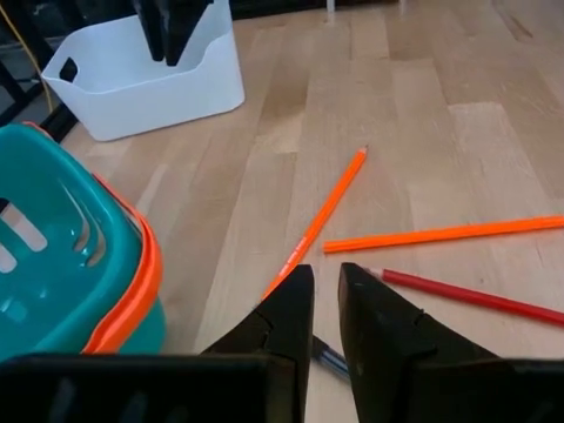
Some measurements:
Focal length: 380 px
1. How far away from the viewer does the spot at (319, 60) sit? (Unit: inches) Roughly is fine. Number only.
19
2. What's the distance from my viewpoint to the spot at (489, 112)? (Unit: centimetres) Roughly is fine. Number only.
34
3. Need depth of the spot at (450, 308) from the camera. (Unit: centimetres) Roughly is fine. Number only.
22
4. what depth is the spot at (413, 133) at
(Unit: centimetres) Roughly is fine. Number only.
34
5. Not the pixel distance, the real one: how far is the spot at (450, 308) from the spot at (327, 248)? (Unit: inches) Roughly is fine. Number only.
3
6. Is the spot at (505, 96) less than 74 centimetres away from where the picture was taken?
Yes.
